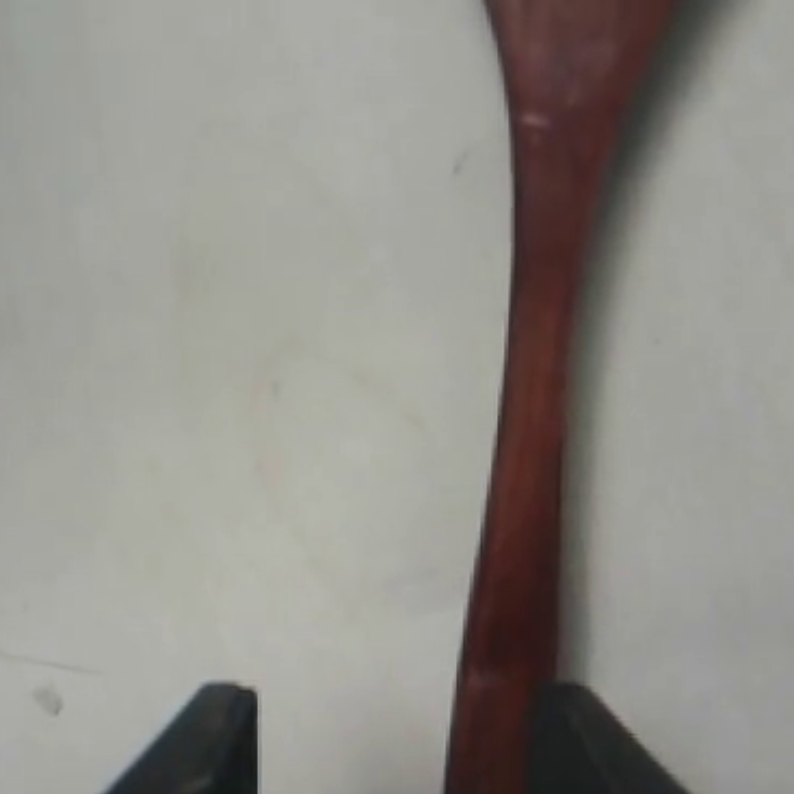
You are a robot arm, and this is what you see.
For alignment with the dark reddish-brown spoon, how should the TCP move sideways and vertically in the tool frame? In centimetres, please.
1.9 cm right, 7.4 cm up
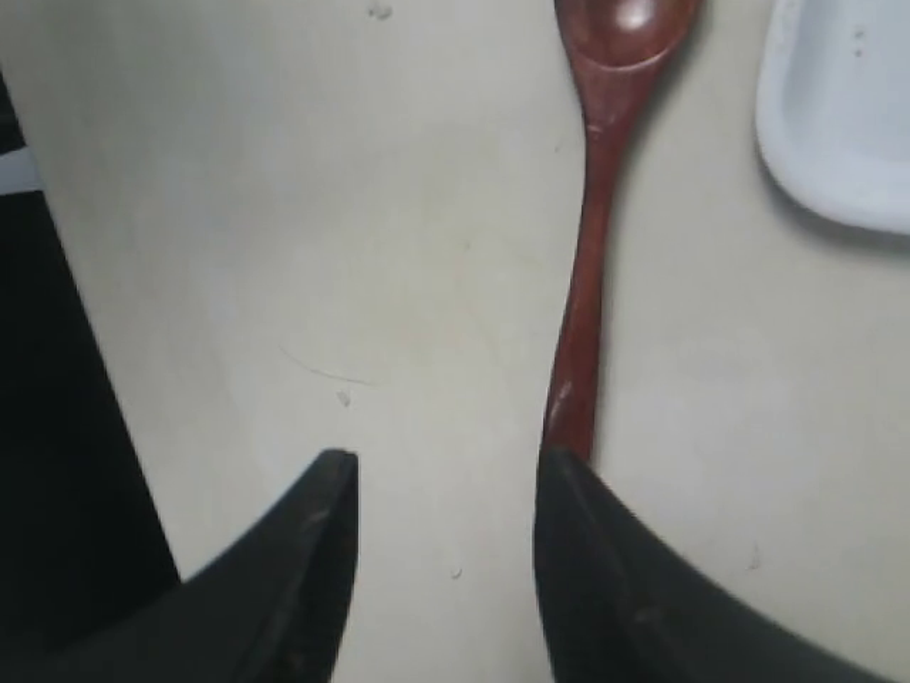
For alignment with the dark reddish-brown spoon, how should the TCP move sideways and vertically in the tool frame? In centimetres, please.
4.6 cm right, 7.4 cm up
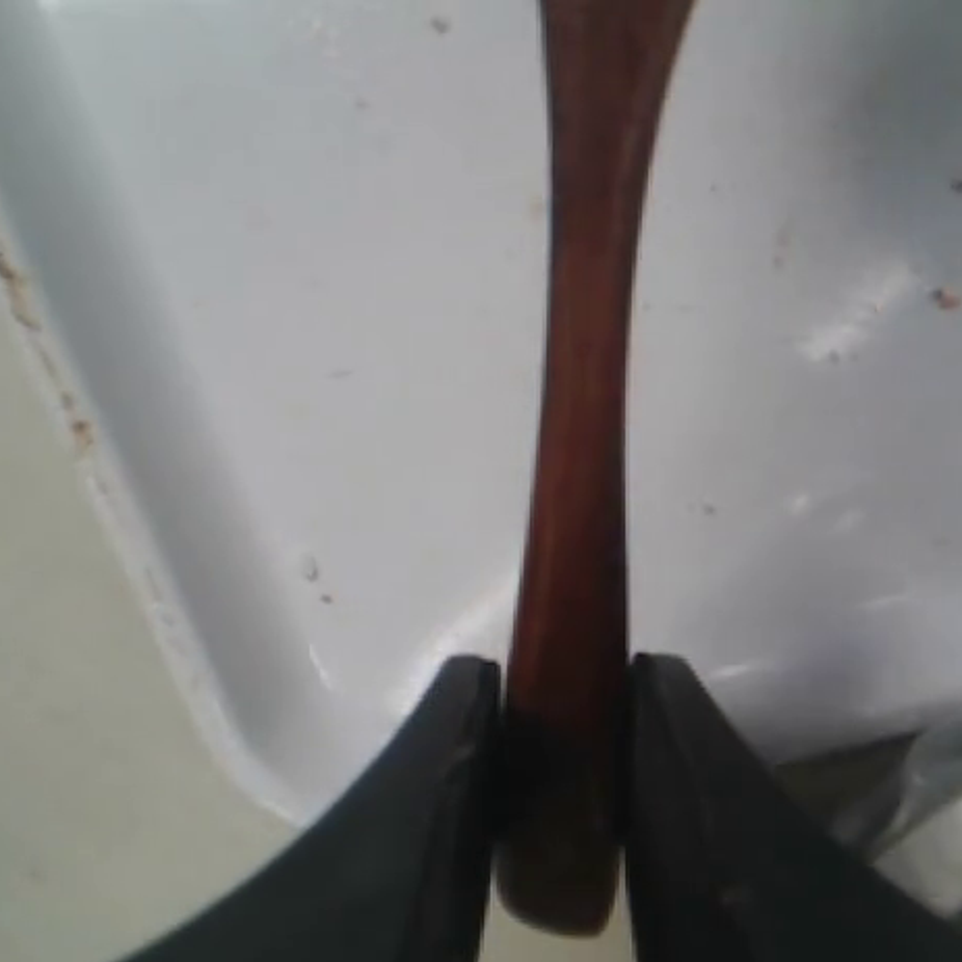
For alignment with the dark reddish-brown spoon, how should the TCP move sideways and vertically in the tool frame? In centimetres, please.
0.4 cm right, 7.4 cm up
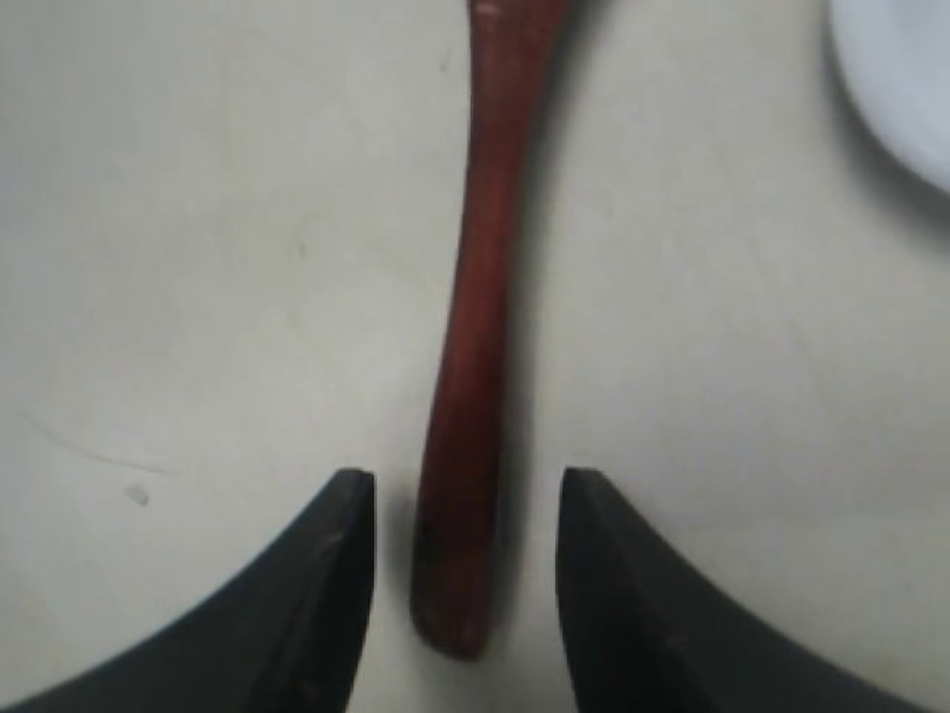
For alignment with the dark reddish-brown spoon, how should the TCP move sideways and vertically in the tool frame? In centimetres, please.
0.6 cm right, 7.5 cm up
